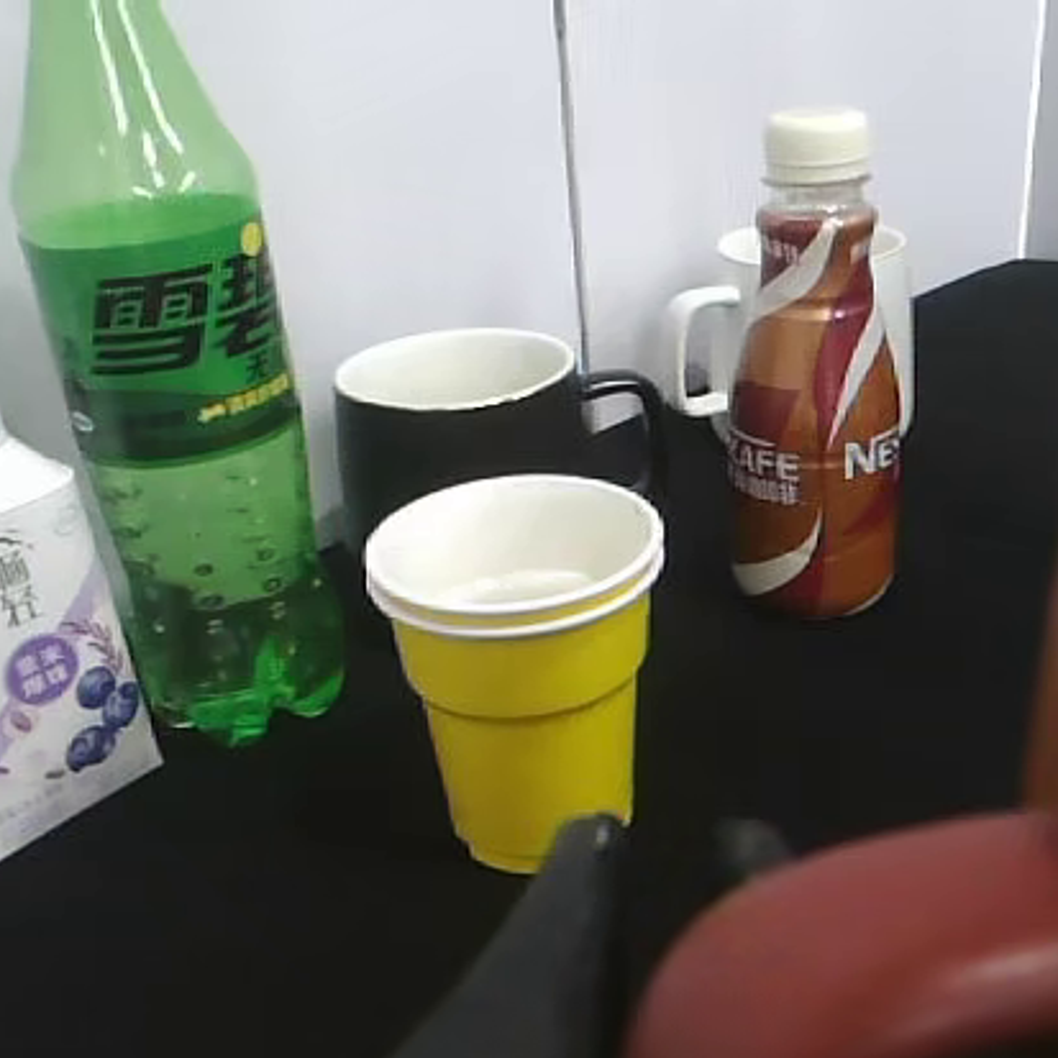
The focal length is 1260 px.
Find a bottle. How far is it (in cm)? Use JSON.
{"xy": [134, 185], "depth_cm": 31.6}
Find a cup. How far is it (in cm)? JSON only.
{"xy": [511, 582], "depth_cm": 34.6}
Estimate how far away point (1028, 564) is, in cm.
45.8
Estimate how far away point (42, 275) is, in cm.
32.2
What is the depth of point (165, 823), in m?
0.349
